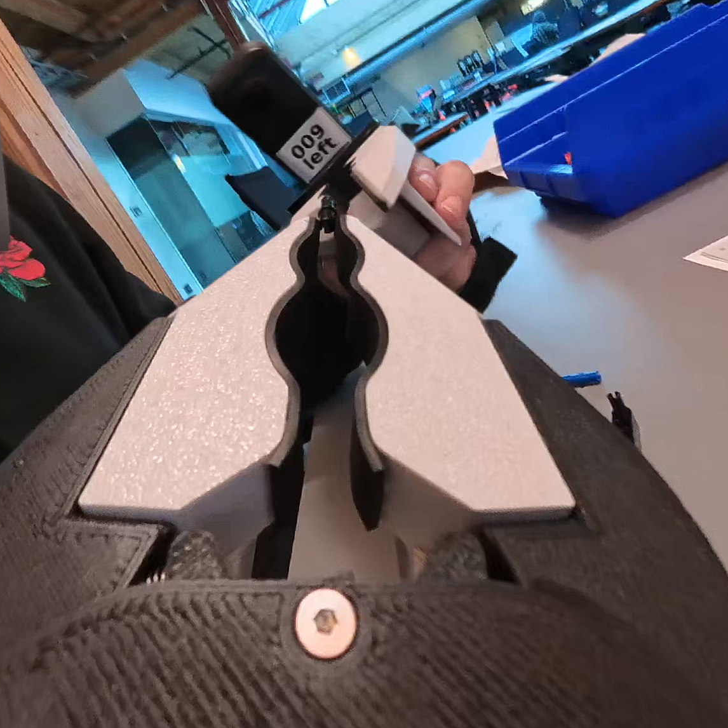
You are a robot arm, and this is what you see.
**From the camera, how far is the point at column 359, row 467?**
roughly 3.1 in

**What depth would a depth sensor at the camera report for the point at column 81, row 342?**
roughly 12.2 in

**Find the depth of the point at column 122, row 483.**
roughly 2.7 in

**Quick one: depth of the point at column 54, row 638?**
roughly 2.0 in

